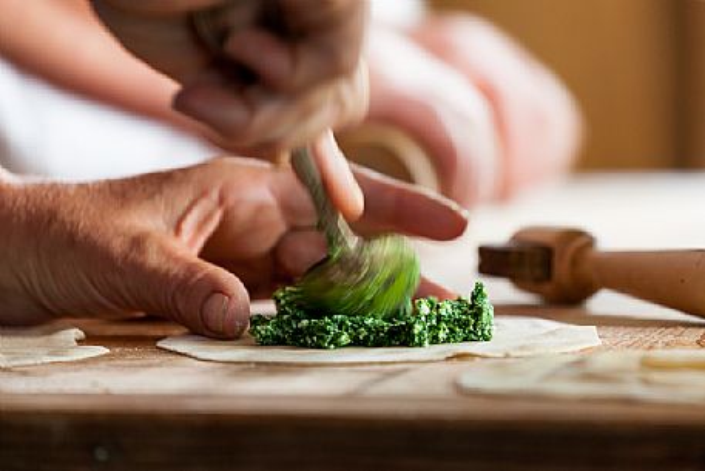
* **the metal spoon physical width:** 4.1 cm.
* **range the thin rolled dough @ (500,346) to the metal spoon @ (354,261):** 6.0 cm.
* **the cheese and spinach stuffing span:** 8.3 cm.
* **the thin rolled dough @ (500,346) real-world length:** 15.3 cm.
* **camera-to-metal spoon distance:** 78.5 cm.
